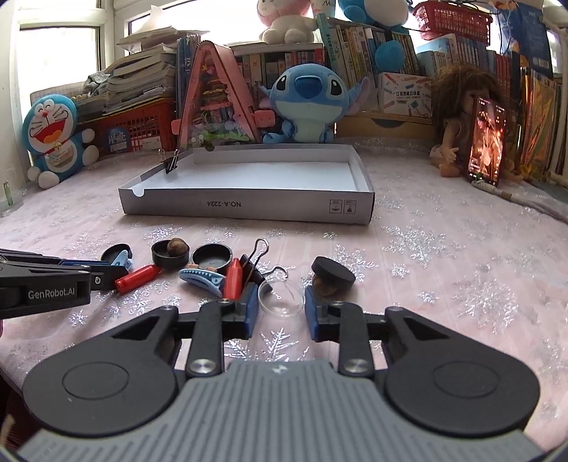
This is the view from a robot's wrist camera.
[request] Which is closer to the camera if you compare pixel (x=384, y=81) and pixel (x=496, y=209)?
a. pixel (x=384, y=81)
b. pixel (x=496, y=209)
[reply] b
[request] Which is closer to the camera if you compare pixel (x=251, y=100) and pixel (x=301, y=415)?
a. pixel (x=251, y=100)
b. pixel (x=301, y=415)
[reply] b
[request] Which is closer to the camera if you compare pixel (x=419, y=209) and pixel (x=239, y=32)?
a. pixel (x=239, y=32)
b. pixel (x=419, y=209)
[reply] b
[request] Are the camera and pixel (x=107, y=236) separated by more than 60 centimetres?
a. No
b. Yes
[reply] a
[request] Quick check: how far is pixel (x=384, y=81) from pixel (x=419, y=209)?
a. 17.5 centimetres
b. 35.6 centimetres
c. 148.4 centimetres
d. 72.7 centimetres
[reply] b
[request] Roughly how far is pixel (x=301, y=415) from pixel (x=107, y=236) in the actual scene?
a. 29.8 centimetres
b. 10.0 centimetres
c. 17.3 centimetres
d. 51.4 centimetres
[reply] a
